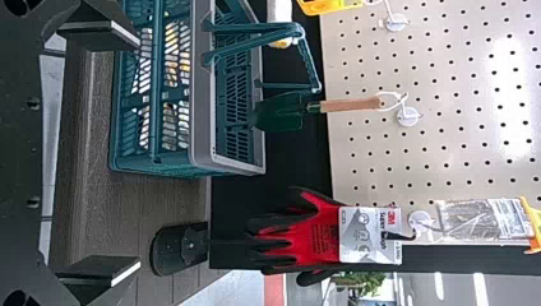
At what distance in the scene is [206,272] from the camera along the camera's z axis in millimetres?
583

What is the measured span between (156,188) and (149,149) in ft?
0.469

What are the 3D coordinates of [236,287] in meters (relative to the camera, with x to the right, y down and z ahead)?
(-0.277, 0.988, 2.003)

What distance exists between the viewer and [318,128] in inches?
21.01

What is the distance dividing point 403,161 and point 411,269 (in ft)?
0.624

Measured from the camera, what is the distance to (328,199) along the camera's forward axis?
0.419 meters

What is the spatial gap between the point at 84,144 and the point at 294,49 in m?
0.423

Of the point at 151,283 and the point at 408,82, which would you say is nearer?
the point at 151,283

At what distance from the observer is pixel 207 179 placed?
2.010 ft

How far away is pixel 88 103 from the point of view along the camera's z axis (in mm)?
346

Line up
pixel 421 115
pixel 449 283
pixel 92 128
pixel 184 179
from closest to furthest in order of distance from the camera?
pixel 92 128 < pixel 421 115 < pixel 184 179 < pixel 449 283

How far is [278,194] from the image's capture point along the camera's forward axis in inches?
21.60

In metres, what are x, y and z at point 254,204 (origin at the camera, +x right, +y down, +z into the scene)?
(-0.041, 0.108, 0.563)

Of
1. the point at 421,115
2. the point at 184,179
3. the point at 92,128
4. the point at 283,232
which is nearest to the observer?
the point at 92,128

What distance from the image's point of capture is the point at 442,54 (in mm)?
472

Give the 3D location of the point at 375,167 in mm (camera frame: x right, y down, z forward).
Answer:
(174, 28, 478)

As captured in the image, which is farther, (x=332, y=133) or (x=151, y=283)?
(x=332, y=133)

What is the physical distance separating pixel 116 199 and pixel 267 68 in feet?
1.259

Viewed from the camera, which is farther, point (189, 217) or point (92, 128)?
point (189, 217)

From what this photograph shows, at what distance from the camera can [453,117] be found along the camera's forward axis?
1.489 feet

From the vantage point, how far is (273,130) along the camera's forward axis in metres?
0.472

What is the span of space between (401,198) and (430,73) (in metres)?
0.221

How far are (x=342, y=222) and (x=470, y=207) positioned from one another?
15.7cm
